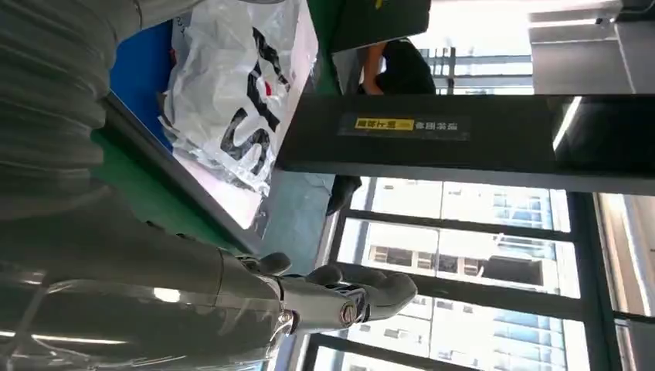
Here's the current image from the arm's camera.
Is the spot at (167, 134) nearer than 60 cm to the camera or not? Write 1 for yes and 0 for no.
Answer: 1
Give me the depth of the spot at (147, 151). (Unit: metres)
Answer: 0.262
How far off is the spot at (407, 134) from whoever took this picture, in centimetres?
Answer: 46.3
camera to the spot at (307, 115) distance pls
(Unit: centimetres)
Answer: 52.2
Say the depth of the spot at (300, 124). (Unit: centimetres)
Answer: 51.6
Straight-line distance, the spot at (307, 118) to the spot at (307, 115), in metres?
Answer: 0.007
